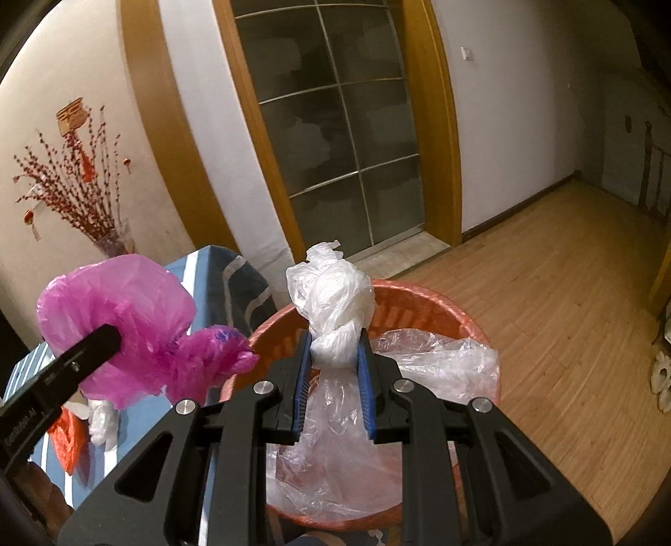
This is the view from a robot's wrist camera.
| the knotted white plastic bag located at (336, 303)-the orange basket located at (424, 294) closer to camera | the knotted white plastic bag |
| point (255, 151) range from camera | 33.5 inches |
| viewer distance to point (222, 268) | 22.2 inches |
